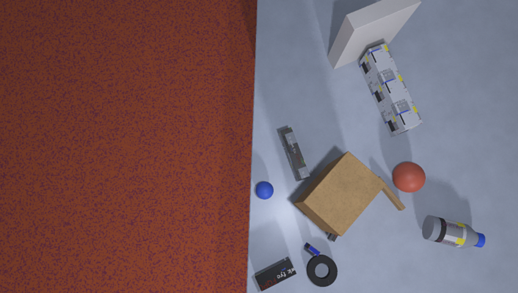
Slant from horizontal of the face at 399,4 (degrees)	0°
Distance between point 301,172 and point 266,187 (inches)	3.3 inches
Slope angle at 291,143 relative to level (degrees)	0°
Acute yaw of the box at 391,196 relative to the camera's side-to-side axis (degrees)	53°
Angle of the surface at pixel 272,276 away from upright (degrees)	90°
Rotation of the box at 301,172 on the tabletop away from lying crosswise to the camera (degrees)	70°
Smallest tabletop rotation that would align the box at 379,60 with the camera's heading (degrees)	21°
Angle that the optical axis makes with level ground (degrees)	80°
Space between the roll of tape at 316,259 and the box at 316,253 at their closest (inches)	0.3 inches
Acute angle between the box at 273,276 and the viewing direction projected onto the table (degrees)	64°
